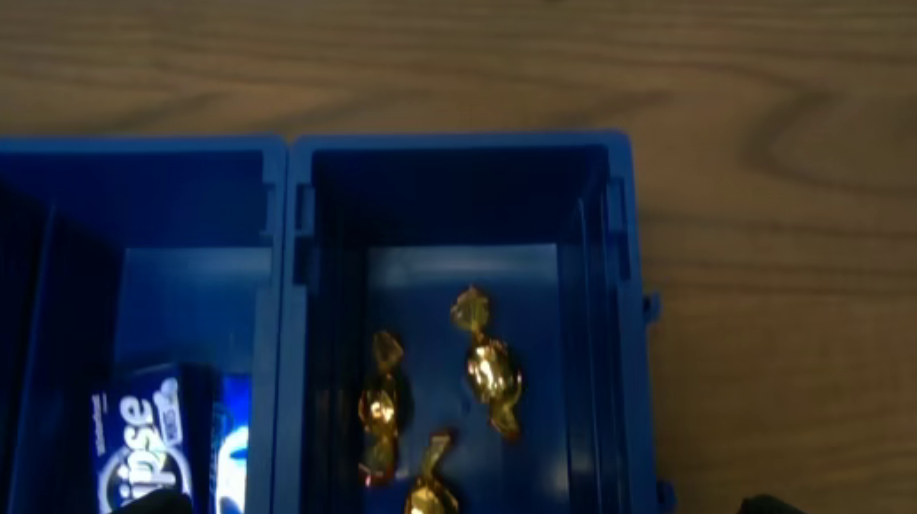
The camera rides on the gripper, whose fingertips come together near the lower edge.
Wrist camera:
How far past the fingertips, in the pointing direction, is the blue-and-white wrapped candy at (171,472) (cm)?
Approximately 7.7 cm.
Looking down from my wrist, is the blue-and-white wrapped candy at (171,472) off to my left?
Yes.
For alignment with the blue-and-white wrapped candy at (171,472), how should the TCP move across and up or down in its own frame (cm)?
10.6 cm left, then 7.0 cm down.
